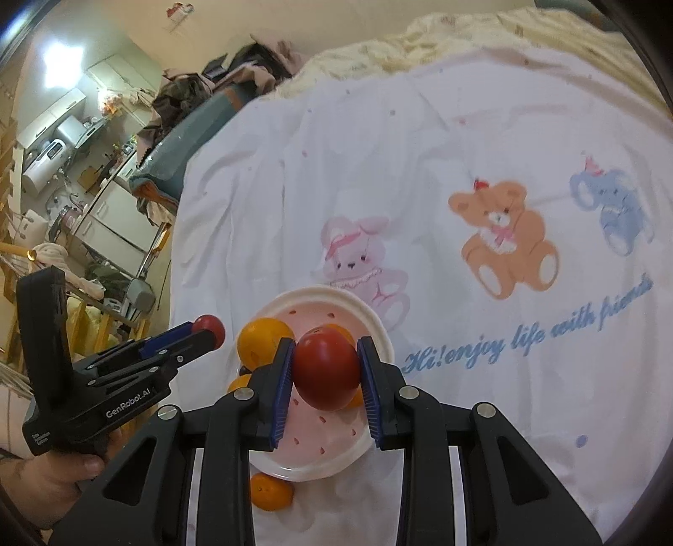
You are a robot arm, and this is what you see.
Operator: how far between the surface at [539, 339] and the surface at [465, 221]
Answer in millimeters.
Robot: 134
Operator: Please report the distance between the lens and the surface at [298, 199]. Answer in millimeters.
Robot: 353
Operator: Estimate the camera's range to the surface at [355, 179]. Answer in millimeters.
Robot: 345
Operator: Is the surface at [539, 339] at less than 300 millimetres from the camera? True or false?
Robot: True.
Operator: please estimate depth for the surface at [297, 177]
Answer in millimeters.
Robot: 365
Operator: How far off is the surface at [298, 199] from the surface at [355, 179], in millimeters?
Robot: 85
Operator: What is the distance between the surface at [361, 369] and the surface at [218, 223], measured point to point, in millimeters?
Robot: 411
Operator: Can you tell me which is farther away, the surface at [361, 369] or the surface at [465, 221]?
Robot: surface at [465, 221]
